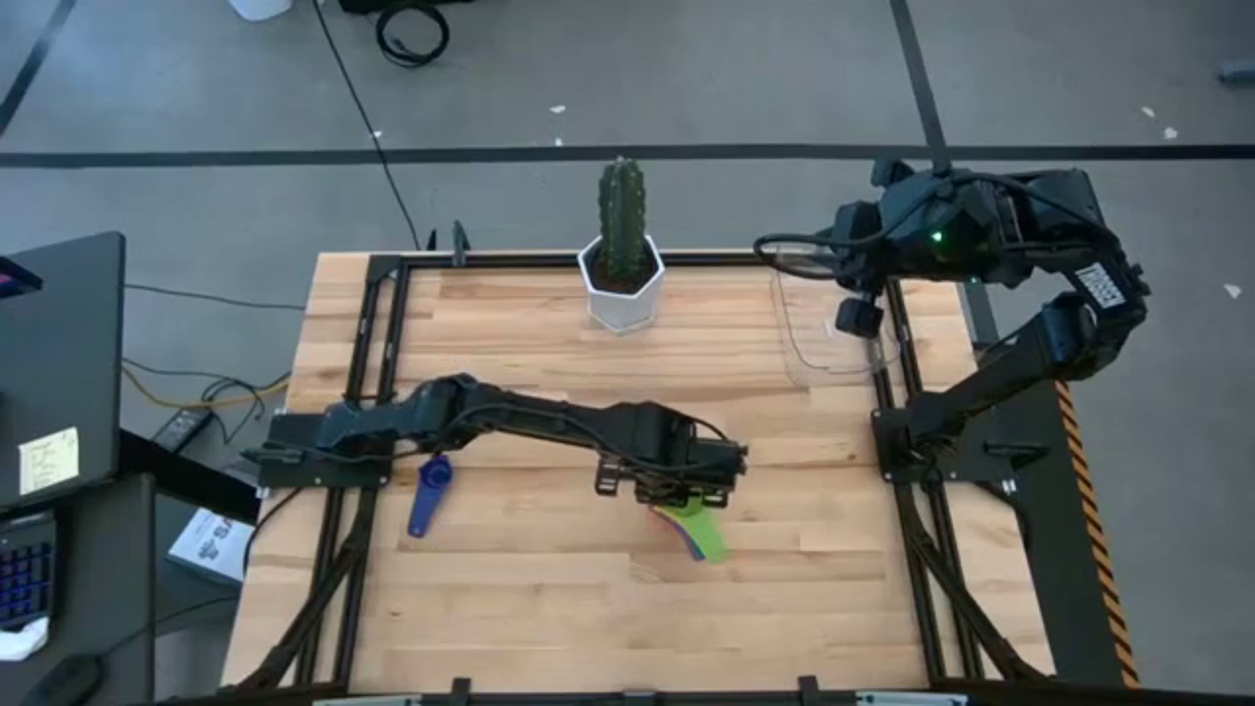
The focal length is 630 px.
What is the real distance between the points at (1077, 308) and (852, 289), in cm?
27.1
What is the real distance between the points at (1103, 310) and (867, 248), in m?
0.250
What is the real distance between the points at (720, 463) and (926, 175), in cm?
37.6
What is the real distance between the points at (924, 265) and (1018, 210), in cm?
8.5
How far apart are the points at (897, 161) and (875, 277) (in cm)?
11.5
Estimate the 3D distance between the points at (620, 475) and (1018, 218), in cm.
55.3
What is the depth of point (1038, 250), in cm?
49.5
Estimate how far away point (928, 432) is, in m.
0.895
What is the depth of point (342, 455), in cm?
91.3
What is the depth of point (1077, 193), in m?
0.494
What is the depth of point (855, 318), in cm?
61.9
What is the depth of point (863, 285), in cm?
64.1
